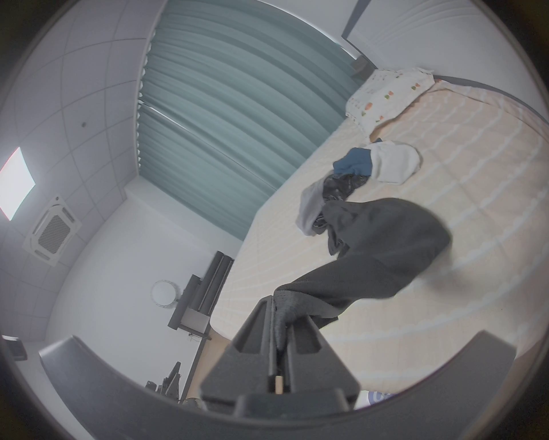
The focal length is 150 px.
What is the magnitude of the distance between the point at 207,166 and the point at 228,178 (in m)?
0.374

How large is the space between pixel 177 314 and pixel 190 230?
1.564 m

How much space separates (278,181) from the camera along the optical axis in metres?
1.932

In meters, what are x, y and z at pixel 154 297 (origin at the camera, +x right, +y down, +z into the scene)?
(-2.167, 1.405, 2.027)

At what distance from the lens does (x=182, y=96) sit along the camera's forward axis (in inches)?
50.43

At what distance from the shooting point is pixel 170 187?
2520mm

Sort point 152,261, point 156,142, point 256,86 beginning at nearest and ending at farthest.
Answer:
point 256,86 → point 156,142 → point 152,261

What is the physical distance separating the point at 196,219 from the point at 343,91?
3158 mm

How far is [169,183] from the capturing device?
2.441m

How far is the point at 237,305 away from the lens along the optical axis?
0.815 metres

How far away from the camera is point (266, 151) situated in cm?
165.7

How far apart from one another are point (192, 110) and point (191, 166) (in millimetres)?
867

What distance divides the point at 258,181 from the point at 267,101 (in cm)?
101.7

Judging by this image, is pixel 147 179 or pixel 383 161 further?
pixel 147 179

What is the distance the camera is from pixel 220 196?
238.3 cm

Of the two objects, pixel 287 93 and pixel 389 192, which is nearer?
pixel 389 192

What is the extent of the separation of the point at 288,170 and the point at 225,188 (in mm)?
1068

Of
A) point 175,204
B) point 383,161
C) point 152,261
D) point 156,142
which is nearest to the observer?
point 383,161

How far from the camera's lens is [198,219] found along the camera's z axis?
2.890 metres

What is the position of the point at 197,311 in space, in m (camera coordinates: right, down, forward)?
(-1.278, 1.517, 2.057)

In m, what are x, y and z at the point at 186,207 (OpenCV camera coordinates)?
(-1.857, -0.270, 2.854)

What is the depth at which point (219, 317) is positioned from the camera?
0.948 m

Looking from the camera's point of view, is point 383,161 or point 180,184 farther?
point 180,184
